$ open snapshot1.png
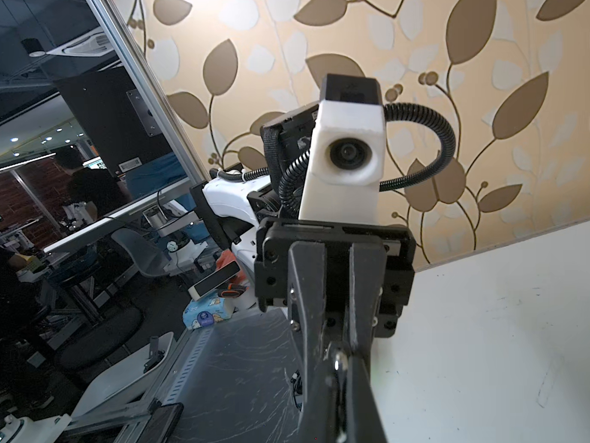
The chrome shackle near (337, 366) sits 3.6 inches from the camera.
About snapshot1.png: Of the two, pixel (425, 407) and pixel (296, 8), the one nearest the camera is pixel (425, 407).
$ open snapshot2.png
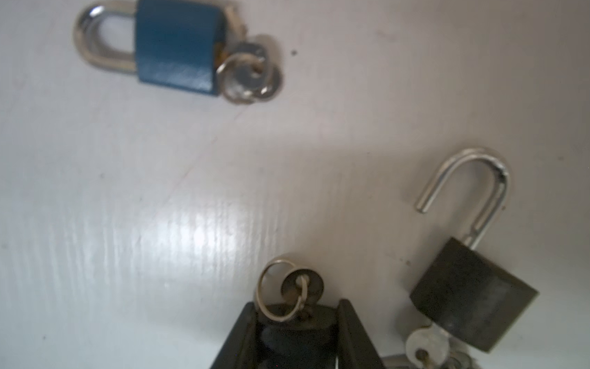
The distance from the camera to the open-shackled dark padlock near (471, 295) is 3.4 inches.
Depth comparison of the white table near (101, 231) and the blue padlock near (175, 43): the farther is the white table.
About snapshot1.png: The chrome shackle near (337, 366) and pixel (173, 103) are 30.1 inches apart.
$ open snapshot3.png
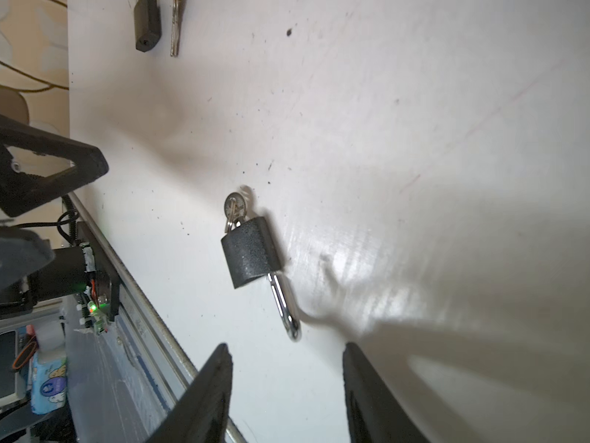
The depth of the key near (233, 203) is 5.8 inches.
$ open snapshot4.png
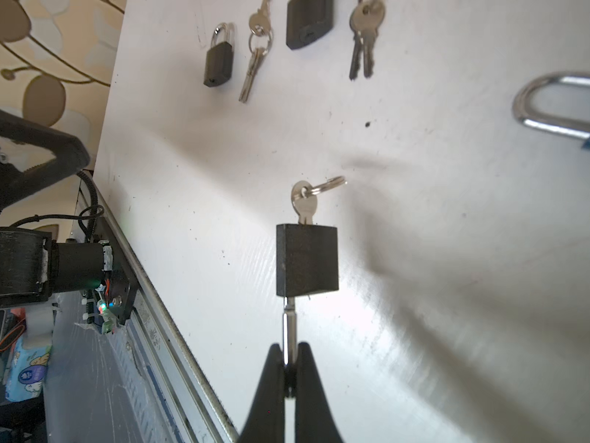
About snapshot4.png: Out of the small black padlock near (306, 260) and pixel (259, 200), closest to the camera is the small black padlock near (306, 260).
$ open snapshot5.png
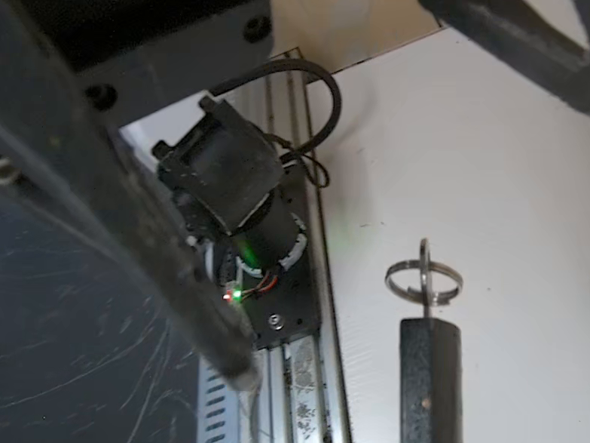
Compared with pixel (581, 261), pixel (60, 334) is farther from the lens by 8.8 inches.
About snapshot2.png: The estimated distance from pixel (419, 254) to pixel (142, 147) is 4.4 inches.
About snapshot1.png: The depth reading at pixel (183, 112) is 28.8 inches.
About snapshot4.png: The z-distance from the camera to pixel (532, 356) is 3.7 inches.
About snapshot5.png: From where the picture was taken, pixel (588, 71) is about 4.3 inches away.
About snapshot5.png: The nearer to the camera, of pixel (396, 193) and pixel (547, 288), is pixel (547, 288).
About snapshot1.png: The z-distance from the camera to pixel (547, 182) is 24.6 inches.
